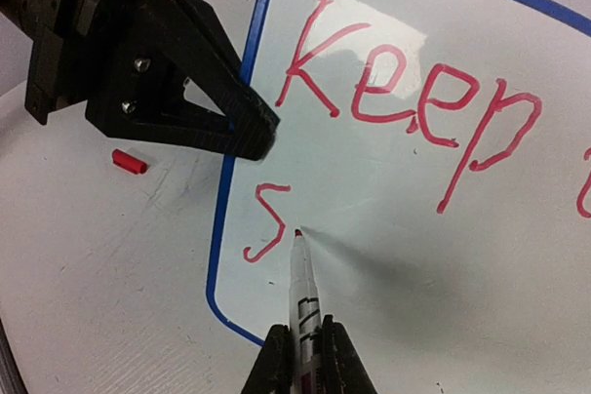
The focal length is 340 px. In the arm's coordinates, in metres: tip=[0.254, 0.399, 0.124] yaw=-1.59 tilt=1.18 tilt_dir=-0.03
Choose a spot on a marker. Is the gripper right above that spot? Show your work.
Marker: pixel (303, 300)
Spot straight below the gripper: (312, 339)
Gap right in the picture ≈ -0.002 m
Gap up in the picture ≈ 0.011 m
Picture right, in the arm's axes = (cos(yaw), sin(yaw)) = (cos(-1.59), sin(-1.59)) = (-0.019, -1.000)
Picture up, in the arm's axes = (-sin(yaw), cos(yaw)) = (1.000, -0.019)
Move = gap right * picture right + gap up * picture up = -0.002 * (-0.019, -1.000) + 0.011 * (1.000, -0.019) = (0.011, 0.002) m
Target = tip + move = (0.254, 0.399) + (0.011, 0.002) = (0.265, 0.401) m
Length of the move = sqrt(0.011^2 + 0.002^2) = 0.011 m
Lined up (within 0.02 m)? 0.011 < 0.02, so yes
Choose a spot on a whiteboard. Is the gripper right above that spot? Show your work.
Whiteboard: pixel (419, 228)
Spot straight below the gripper: (312, 339)
Gap right in the picture ≈ 0.042 m
Gap up in the picture ≈ 0.040 m
Picture right, in the arm's axes = (cos(yaw), sin(yaw)) = (cos(-1.59), sin(-1.59)) = (-0.019, -1.000)
Picture up, in the arm's axes = (-sin(yaw), cos(yaw)) = (1.000, -0.019)
Move = gap right * picture right + gap up * picture up = 0.042 * (-0.019, -1.000) + 0.040 * (1.000, -0.019) = (0.039, -0.043) m
Target = tip + move = (0.254, 0.399) + (0.039, -0.043) = (0.293, 0.356) m
Length of the move = sqrt(0.039^2 + (-0.043)^2) = 0.058 m
Lined up (within 0.02 m)? 0.058 >= 0.02, so no
